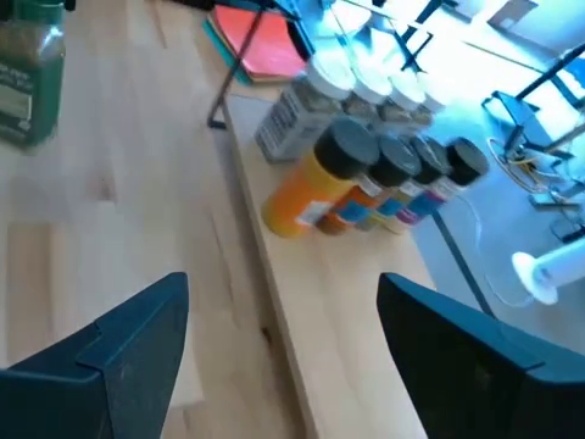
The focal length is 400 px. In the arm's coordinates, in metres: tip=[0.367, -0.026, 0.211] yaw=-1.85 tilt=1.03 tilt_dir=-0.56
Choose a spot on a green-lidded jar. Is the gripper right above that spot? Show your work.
Green-lidded jar: pixel (17, 26)
Going straight down, the gripper lands at: (130, 413)
Error right in the image: about -0.122 m
Error up in the image: about 0.173 m
Image right, in the arm's axes = (cos(yaw), sin(yaw)) = (cos(-1.85), sin(-1.85)) = (-0.276, -0.961)
Image up, in the arm's axes = (-sin(yaw), cos(yaw)) = (0.961, -0.276)
Move = error right * image right + error up * image up = -0.122 * (-0.276, -0.961) + 0.173 * (0.961, -0.276) = (0.200, 0.069) m
Target = tip + move = (0.367, -0.026) + (0.200, 0.069) = (0.567, 0.043) m
Distance to move = sqrt(0.200^2 + 0.069^2) = 0.212 m
Lined up (within 0.02 m)? 0.212 >= 0.02, so no
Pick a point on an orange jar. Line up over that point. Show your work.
Orange jar: pixel (321, 178)
Going straight down, the gripper lands at: (130, 413)
Error right in the image: about 0.093 m
Error up in the image: about 0.150 m
Image right, in the arm's axes = (cos(yaw), sin(yaw)) = (cos(-1.85), sin(-1.85)) = (-0.276, -0.961)
Image up, in the arm's axes = (-sin(yaw), cos(yaw)) = (0.961, -0.276)
Move = error right * image right + error up * image up = 0.093 * (-0.276, -0.961) + 0.150 * (0.961, -0.276) = (0.118, -0.131) m
Target = tip + move = (0.367, -0.026) + (0.118, -0.131) = (0.485, -0.157) m
Distance to move = sqrt(0.118^2 + (-0.131)^2) = 0.176 m
Lined up to begin with (within 0.02 m)? 0.176 >= 0.02, so no
